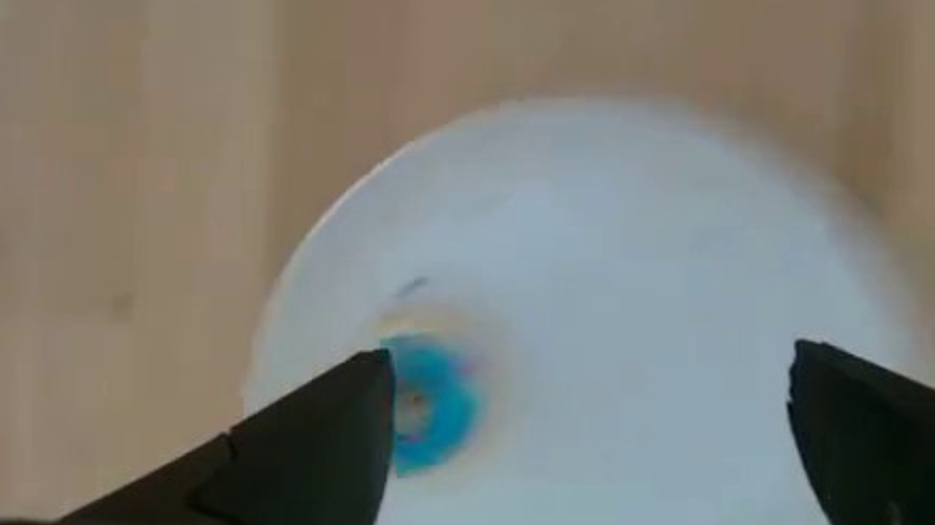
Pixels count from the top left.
Question: Quick one: fingertip distance to the mini blue donut at <425, 400>? A rough figure will do. Don't use digits.
Answer: twelve centimetres

